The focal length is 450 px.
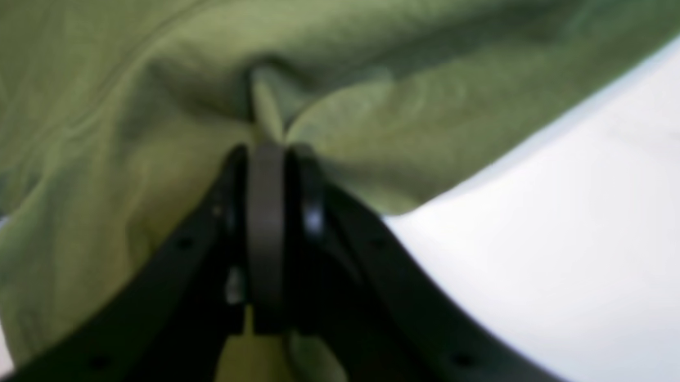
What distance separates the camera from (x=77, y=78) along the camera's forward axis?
6.00 inches

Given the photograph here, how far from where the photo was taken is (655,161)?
0.094m

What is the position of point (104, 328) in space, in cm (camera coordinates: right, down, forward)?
(-3.3, 1.9, 5.9)

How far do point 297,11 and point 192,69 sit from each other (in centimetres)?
3.0

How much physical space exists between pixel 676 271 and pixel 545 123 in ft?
0.121

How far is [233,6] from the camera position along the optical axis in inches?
4.43

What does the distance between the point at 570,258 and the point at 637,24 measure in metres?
0.048

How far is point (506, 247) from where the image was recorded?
4.05 inches

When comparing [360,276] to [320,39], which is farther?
[320,39]

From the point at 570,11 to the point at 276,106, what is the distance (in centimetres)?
6.5

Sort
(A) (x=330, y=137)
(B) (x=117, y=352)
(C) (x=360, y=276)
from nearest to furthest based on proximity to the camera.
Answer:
1. (B) (x=117, y=352)
2. (C) (x=360, y=276)
3. (A) (x=330, y=137)

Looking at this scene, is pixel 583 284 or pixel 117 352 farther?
pixel 583 284

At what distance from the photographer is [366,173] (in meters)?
0.105

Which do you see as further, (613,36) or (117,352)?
(613,36)

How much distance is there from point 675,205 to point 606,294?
0.068 ft

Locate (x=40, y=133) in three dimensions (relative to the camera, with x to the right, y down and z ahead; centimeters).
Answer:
(-11.3, -2.2, 15.7)

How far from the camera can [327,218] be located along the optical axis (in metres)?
0.092

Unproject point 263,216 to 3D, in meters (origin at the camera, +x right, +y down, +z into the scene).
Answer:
(-0.015, 0.005, 0.085)

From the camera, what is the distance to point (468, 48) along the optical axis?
103 mm

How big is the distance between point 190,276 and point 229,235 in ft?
0.059

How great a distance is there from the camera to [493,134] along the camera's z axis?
0.099 meters

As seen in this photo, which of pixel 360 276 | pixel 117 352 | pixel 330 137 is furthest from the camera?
pixel 330 137

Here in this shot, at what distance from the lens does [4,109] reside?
166mm
